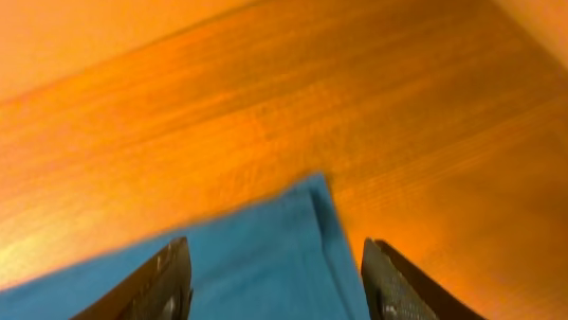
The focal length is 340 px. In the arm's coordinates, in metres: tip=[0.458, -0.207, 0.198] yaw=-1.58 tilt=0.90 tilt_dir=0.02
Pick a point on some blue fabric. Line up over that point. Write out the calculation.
Blue fabric: pixel (274, 271)
Where the gripper would land: (295, 287)
Gap right in the image ~ -0.018 m
Gap up in the image ~ 0.012 m
Image right, in the arm's axes = (cos(yaw), sin(yaw)) = (cos(-1.58), sin(-1.58)) = (-0.009, -1.000)
Image up, in the arm's axes = (-sin(yaw), cos(yaw)) = (1.000, -0.009)
Move = gap right * image right + gap up * image up = -0.018 * (-0.009, -1.000) + 0.012 * (1.000, -0.009) = (0.012, 0.018) m
New position = tip + move = (0.458, -0.207) + (0.012, 0.018) = (0.470, -0.189) m
Length of the move = sqrt(0.012**2 + 0.018**2) = 0.022 m
Lined up before moving (within 0.02 m)? 0.022 >= 0.02, so no
